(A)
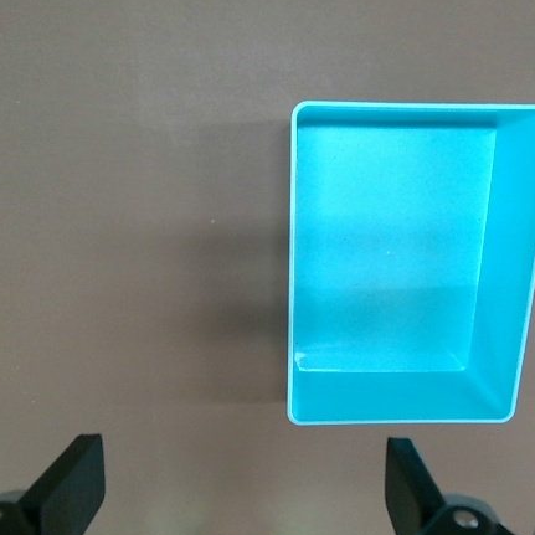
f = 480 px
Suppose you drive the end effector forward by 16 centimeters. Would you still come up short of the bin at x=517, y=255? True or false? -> True.
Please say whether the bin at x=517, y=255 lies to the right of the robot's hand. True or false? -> True.
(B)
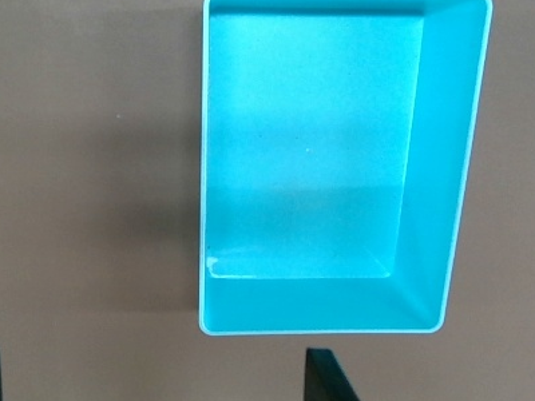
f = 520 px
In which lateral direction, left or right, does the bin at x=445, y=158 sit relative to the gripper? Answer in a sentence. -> To line up with the bin at x=445, y=158, the gripper must shift right.
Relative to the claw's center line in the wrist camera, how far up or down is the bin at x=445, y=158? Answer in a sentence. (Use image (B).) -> The gripper-frame vertical offset from the gripper line to the bin at x=445, y=158 comes out to 3.6 centimeters up.
